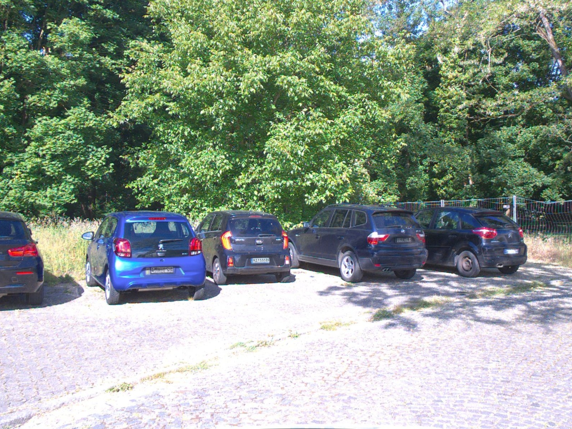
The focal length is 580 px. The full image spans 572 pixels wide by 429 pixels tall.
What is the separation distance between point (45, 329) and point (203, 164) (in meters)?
13.0

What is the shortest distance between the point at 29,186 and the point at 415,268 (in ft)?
48.2

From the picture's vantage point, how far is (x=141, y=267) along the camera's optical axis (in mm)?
9327

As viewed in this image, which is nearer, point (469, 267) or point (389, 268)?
point (389, 268)

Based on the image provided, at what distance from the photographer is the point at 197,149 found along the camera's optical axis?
20.7m

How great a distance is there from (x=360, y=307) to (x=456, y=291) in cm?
296

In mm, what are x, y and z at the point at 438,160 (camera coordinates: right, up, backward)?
(10536, 3562, -39523)

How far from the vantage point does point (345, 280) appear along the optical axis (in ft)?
42.8

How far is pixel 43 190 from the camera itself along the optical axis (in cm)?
2098

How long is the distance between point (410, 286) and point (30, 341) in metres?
7.71

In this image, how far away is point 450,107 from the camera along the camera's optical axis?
1485 inches

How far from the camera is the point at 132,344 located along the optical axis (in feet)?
22.4

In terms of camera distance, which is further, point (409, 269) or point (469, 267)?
point (469, 267)

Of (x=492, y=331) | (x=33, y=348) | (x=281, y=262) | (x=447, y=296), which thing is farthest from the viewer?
(x=281, y=262)

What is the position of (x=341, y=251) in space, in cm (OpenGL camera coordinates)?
(127, -80, -1316)

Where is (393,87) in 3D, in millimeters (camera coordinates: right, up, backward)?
(3708, 4192, -19763)

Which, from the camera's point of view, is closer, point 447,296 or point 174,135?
point 447,296

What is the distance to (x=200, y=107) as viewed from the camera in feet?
66.7

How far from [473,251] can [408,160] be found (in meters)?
26.2

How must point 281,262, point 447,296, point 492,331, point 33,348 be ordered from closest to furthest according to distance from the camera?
1. point 33,348
2. point 492,331
3. point 447,296
4. point 281,262

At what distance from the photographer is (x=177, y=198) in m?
22.1

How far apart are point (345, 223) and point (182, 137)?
947 cm

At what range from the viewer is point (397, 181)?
36888 millimetres
